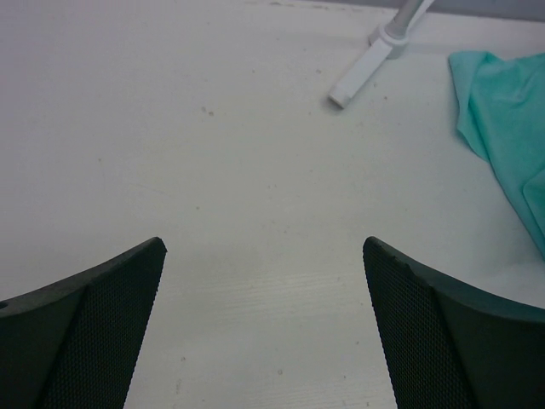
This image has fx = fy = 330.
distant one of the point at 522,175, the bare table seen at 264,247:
The point at 522,175
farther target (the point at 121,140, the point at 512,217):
The point at 512,217
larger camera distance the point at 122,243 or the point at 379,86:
The point at 379,86
